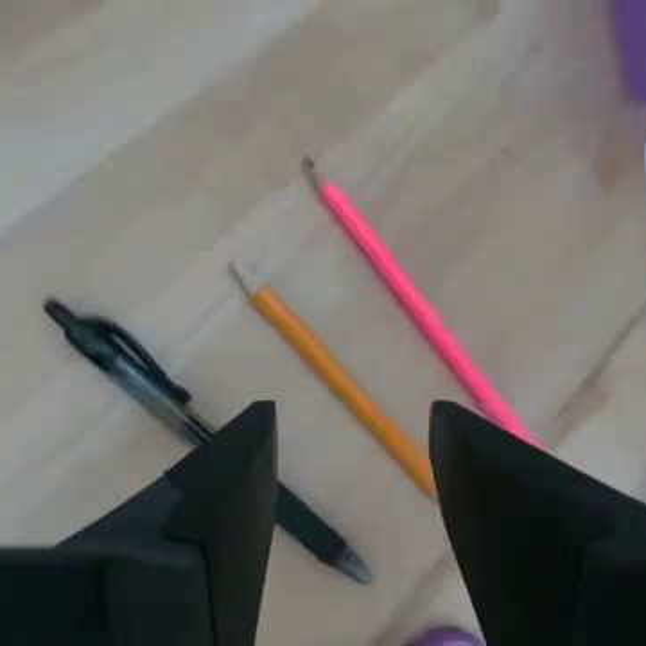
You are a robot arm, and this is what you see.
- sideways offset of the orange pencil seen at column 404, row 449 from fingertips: right by 0.026 metres
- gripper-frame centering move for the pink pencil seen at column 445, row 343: right by 0.043 metres and down by 0.026 metres
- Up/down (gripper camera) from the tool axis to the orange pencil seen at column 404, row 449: down
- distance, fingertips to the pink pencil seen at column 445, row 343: 0.120 metres
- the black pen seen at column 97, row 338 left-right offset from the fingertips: left by 0.076 metres
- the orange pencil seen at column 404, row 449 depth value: 0.210 metres
